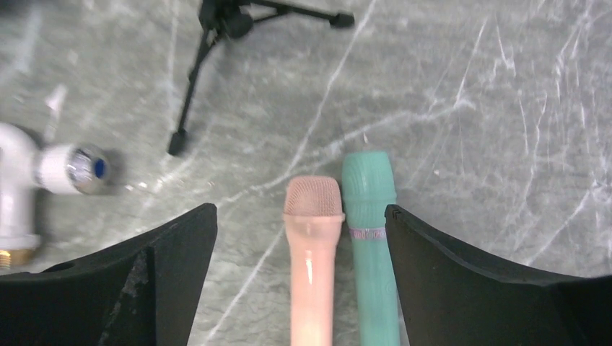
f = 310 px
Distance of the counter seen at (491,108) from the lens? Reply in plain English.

The scene depth at the counter seen at (491,108) is 31.4 centimeters.

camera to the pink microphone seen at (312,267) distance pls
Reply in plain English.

The z-distance from the camera to the pink microphone seen at (312,267) is 24.0 centimeters.

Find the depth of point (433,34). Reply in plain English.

In this image, the depth of point (433,34) is roughly 31.0 centimeters.

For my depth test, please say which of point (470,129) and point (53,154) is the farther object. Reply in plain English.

Comparing how far point (470,129) and point (53,154) are from the camera, the farther is point (470,129).

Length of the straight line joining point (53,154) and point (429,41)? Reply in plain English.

distance from point (53,154) to point (429,41) is roughly 33.4 centimeters

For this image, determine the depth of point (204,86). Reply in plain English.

Point (204,86) lies at roughly 27.1 centimeters from the camera.

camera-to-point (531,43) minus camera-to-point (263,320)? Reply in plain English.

From the camera, point (531,43) is more distant than point (263,320) by 6.3 centimeters.

